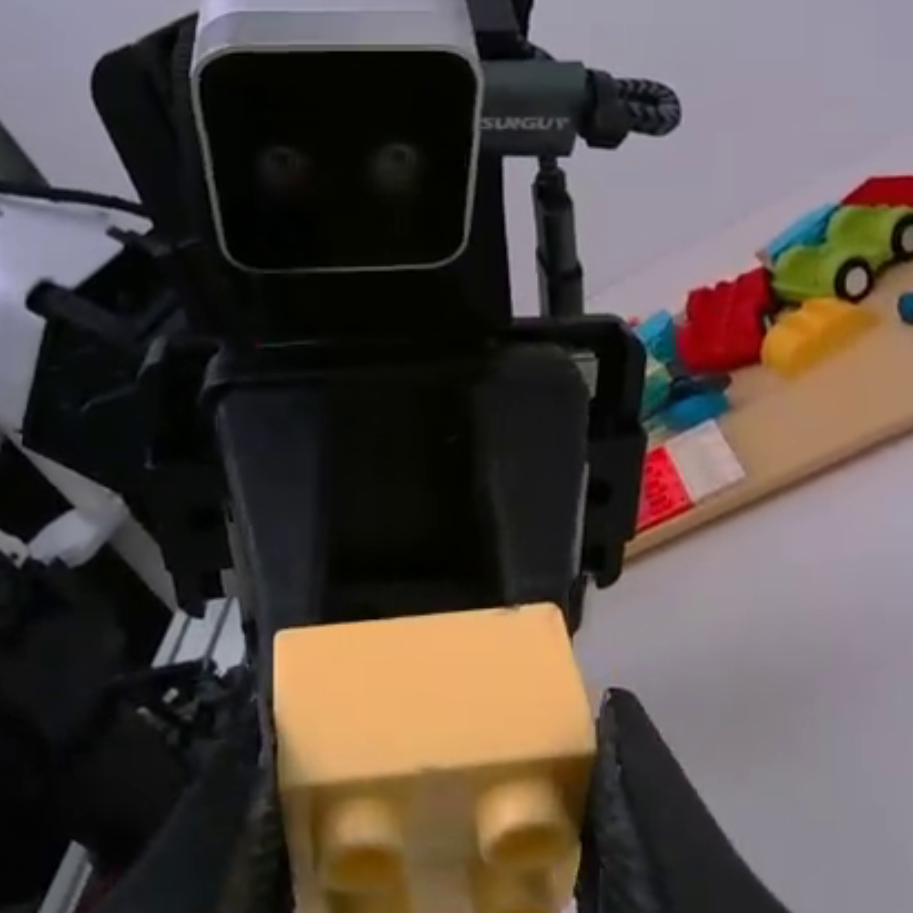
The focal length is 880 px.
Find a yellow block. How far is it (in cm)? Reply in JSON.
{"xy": [814, 332], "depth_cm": 51.8}
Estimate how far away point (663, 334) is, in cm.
61.3
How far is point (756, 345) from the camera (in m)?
0.554
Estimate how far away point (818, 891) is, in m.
0.292
